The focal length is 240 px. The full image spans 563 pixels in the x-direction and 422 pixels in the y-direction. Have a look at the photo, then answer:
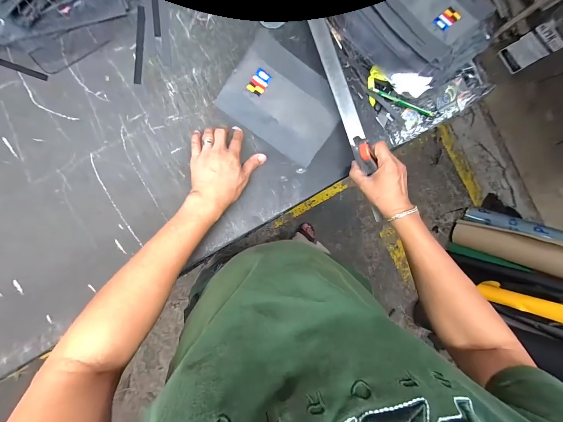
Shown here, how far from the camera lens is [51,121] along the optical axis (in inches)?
17.05

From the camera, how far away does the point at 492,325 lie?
0.314 metres

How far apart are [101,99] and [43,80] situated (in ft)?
0.319

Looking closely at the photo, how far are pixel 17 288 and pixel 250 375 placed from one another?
1.576ft

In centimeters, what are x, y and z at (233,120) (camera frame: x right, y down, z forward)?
(-9.5, -17.9, 47.4)

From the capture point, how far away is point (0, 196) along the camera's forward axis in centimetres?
41.8

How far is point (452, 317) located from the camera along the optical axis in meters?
0.344

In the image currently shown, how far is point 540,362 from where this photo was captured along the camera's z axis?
1.285 meters

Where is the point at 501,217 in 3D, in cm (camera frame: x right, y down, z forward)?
(127.1, 3.6, 139.1)

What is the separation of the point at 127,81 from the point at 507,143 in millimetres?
2015

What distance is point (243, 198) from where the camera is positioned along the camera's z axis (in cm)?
46.9

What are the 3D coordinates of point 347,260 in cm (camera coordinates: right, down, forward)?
(38.2, 28.7, 139.9)

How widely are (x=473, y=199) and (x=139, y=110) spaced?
1921mm

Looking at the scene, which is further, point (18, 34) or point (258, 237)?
point (258, 237)

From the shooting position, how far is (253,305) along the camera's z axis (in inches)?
10.21

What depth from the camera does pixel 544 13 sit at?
1292mm

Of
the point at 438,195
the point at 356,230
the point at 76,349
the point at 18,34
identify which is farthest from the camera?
the point at 438,195

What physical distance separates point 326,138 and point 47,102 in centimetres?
51.7

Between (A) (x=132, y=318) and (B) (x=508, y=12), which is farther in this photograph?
(B) (x=508, y=12)

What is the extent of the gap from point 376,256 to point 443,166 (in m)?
0.786

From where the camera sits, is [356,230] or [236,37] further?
[356,230]

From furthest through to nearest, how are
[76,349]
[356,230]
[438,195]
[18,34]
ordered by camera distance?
[438,195] > [356,230] > [18,34] > [76,349]

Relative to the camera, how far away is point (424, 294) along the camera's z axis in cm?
38.1
